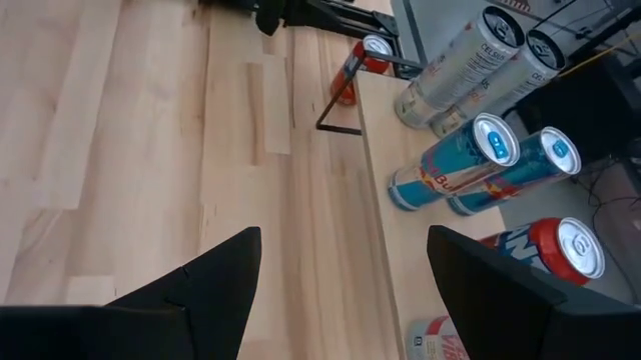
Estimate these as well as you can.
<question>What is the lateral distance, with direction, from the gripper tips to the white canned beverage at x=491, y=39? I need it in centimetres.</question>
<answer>Probably 16.0 centimetres to the right.</answer>
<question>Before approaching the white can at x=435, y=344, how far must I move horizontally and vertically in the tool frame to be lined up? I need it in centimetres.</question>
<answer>Shift 9.1 centimetres to the right and 17.4 centimetres down.</answer>
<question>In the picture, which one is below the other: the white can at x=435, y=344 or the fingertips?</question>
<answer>In the picture, the white can at x=435, y=344 is below the fingertips.</answer>
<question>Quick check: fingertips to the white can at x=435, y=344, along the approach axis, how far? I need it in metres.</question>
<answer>0.116 metres along the approach axis.</answer>
